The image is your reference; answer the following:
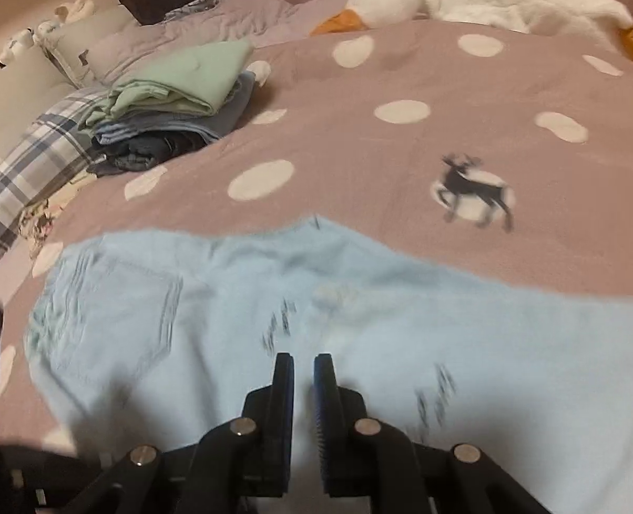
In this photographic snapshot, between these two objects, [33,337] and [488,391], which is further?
[33,337]

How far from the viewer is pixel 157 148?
389mm

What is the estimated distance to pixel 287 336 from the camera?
0.558ft

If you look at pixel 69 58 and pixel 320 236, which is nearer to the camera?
pixel 320 236

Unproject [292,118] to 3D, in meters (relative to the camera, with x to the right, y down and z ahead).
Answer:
(-0.030, -0.179, 0.389)

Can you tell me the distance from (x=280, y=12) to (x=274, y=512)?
4.189 feet

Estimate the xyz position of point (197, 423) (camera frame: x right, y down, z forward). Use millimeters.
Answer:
(-61, 85, 142)

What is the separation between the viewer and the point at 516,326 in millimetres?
123

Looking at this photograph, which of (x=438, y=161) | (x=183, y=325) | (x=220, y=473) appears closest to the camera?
(x=220, y=473)

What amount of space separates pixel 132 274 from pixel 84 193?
0.320m

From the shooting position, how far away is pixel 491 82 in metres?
0.319

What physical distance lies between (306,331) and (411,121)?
0.272 metres

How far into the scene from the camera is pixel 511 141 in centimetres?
26.1

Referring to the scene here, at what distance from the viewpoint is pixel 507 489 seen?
0.158 feet

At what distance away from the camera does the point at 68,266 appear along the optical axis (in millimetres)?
220

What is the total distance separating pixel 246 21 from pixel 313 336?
109.6 cm

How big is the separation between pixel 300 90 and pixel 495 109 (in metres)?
0.285

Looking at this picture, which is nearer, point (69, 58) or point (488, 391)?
point (488, 391)

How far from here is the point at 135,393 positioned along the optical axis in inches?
6.08

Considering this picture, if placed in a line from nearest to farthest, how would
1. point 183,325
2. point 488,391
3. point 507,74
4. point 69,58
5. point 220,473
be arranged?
point 220,473
point 488,391
point 183,325
point 507,74
point 69,58

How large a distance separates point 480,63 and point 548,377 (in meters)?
0.394

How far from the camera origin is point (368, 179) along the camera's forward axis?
0.857 ft

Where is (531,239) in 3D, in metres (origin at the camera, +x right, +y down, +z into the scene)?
(0.143, -0.014, 0.179)
